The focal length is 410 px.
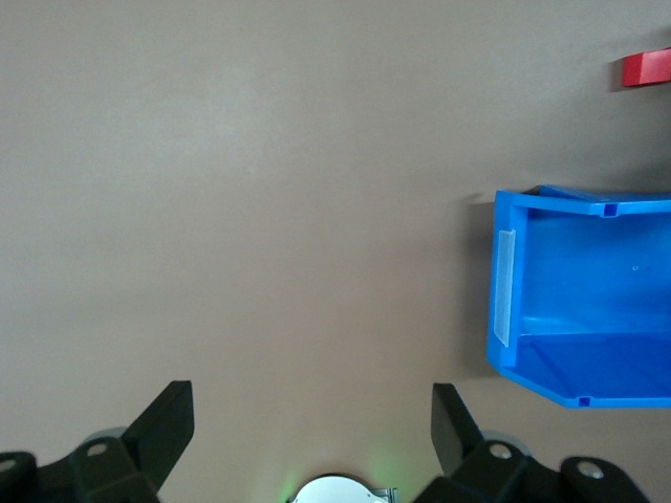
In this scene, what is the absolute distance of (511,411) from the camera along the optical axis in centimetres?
61.0

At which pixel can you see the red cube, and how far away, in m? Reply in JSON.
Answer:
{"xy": [645, 69], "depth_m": 0.451}

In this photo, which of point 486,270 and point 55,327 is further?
point 55,327

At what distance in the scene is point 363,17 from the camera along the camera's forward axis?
483 millimetres

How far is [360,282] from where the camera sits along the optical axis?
57.2 centimetres

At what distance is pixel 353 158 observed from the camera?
52.8 centimetres

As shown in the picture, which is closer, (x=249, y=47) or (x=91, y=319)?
(x=249, y=47)

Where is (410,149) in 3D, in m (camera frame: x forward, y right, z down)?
(0.520, 0.092, -0.137)

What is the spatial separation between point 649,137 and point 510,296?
0.262 meters

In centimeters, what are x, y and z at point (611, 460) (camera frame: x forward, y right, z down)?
(61.9, 42.0, 31.5)

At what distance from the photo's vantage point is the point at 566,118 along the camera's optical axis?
19.61 inches

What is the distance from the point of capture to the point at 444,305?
573 millimetres

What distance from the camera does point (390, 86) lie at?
19.74 inches

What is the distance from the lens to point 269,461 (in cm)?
66.5

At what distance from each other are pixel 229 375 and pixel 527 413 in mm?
459

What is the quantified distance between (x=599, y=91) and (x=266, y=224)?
448mm

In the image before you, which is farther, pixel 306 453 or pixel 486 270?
pixel 306 453

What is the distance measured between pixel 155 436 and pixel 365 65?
482 millimetres
